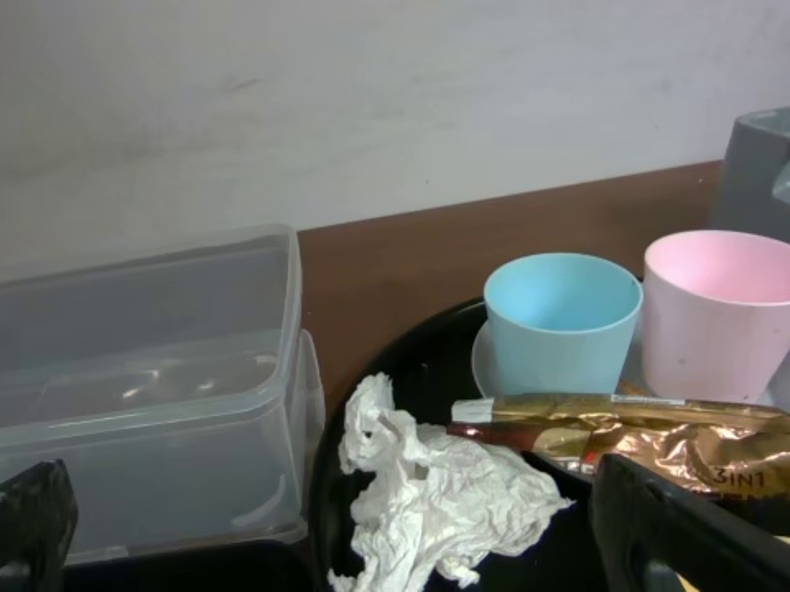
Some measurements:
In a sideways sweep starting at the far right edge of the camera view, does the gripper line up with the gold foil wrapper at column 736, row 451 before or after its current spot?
before

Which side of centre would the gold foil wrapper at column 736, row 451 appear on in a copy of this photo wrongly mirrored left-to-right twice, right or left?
right

